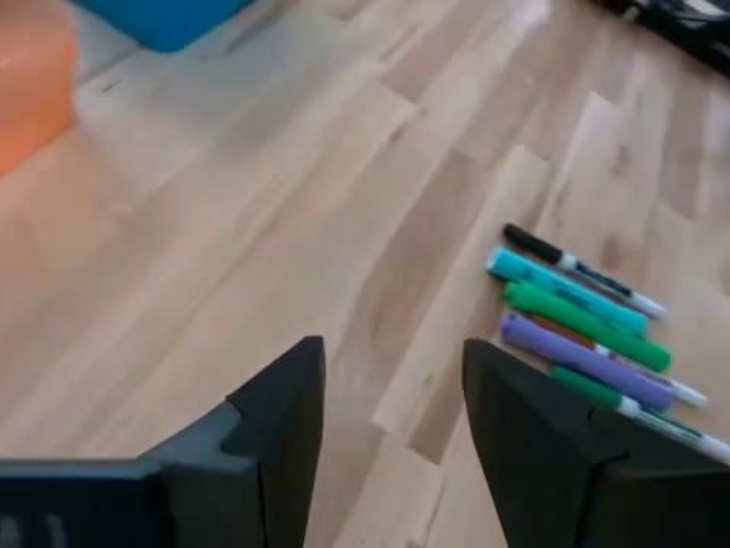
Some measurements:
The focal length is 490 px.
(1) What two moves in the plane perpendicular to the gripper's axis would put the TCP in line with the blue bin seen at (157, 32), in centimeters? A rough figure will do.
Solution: Left by 15 centimeters; up by 10 centimeters.
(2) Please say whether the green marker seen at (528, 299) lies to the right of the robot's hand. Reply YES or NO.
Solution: YES.
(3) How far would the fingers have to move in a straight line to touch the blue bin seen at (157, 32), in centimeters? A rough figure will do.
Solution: ~33 centimeters.
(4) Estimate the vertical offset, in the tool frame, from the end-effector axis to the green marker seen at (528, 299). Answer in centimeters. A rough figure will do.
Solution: Down by 7 centimeters.
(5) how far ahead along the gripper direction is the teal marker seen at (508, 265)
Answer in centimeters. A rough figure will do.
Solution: ~22 centimeters.
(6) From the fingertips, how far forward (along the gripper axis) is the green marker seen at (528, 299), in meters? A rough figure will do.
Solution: ~0.20 meters.
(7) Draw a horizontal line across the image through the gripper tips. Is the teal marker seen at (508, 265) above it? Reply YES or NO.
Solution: YES.
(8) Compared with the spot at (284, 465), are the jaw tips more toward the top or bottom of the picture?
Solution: Top.
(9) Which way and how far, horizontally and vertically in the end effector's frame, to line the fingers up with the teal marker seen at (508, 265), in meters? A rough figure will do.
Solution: Right by 0.09 meters; down by 0.05 meters.
